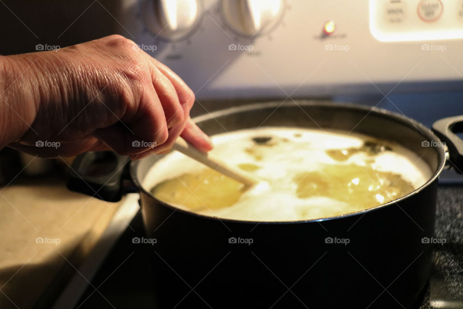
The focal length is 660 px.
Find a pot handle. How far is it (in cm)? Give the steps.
Position in the image: (101, 175)
Endpoints: (69, 171), (132, 182)
Size in pixels = sqrt((132 - 69)^2 + (182 - 171)^2) = 64 px
Actual size: about 4.9 cm
Depth = focal length * actual size / size in pixels = 660 * 4.9 / 64 = 50.5 cm
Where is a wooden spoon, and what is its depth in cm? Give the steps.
Position in the image: (214, 162)
Endpoints: (175, 142), (256, 184)
Size in pixels = sqrt((256 - 175)^2 + (184 - 142)^2) = 91 px
Actual size: about 7.2 cm
Depth = focal length * actual size / size in pixels = 660 * 7.2 / 91 = 52.2 cm
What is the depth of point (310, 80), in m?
0.596
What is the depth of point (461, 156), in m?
0.465
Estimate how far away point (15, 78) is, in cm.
40.0
